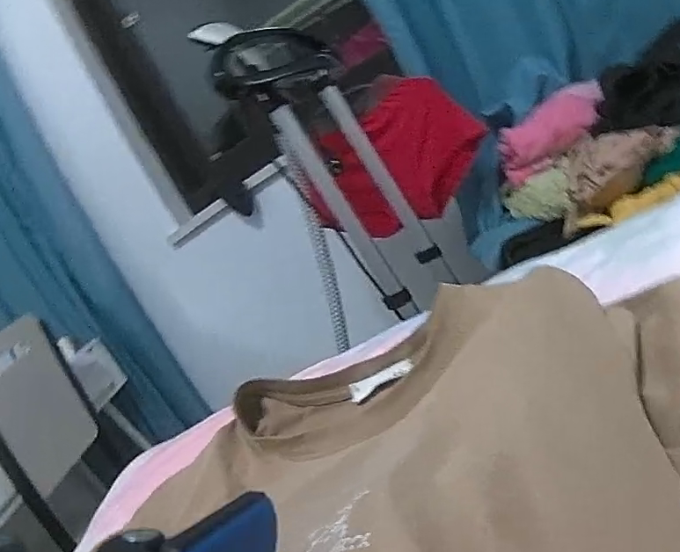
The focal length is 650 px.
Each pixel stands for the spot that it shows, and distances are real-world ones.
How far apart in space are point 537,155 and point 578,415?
1047 millimetres

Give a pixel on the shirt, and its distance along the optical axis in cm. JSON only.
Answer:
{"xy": [476, 483], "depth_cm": 29.8}

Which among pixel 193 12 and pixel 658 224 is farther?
pixel 193 12

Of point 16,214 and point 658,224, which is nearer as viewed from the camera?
point 658,224

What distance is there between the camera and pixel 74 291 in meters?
1.850

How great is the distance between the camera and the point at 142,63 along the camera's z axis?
1.813m

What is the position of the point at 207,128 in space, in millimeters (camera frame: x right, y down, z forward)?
(-392, -422, 1836)

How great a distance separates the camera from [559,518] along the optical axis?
0.820 ft

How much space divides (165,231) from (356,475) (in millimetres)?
1567

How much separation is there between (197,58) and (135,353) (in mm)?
861

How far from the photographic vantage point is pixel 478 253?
53.48 inches

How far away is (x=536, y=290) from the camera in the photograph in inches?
14.47

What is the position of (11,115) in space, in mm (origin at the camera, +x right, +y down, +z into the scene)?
(-994, -485, 1740)

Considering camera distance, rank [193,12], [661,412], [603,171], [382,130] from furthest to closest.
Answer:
[193,12]
[382,130]
[603,171]
[661,412]

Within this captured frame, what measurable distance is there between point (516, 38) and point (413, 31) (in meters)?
0.235

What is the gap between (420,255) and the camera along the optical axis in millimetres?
1286

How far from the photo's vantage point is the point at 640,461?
0.787 feet

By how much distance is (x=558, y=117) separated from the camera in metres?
1.271
